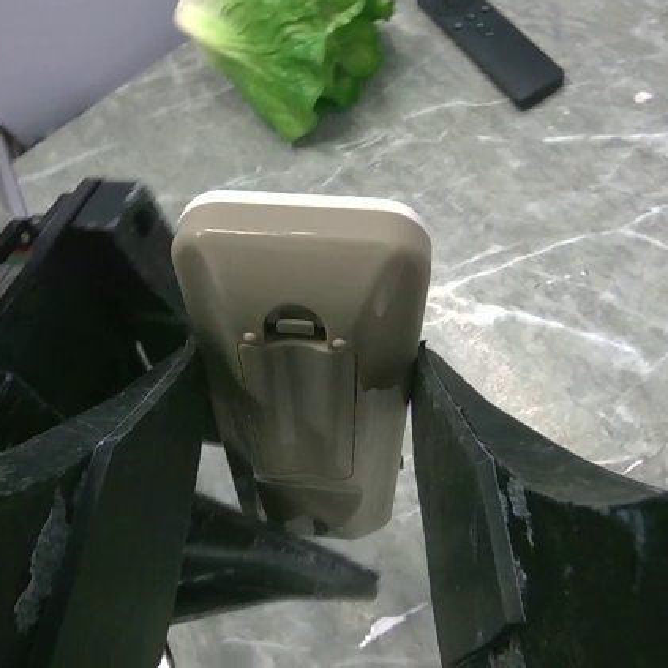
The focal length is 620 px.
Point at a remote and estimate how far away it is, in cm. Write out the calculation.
Position in the image: (523, 71)
Edge pixels: (470, 57), (508, 19)
Apparent size = √((508 - 470)² + (57 - 19)²) = 54 px
True size ≈ 4.0 cm
Distance = focal length · true size / apparent size = 620 · 4.0 / 54 = 45.9 cm
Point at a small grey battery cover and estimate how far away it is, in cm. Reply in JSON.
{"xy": [305, 288], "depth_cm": 11.7}
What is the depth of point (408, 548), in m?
0.334
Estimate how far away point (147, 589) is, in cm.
10.2
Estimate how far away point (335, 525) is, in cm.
17.7
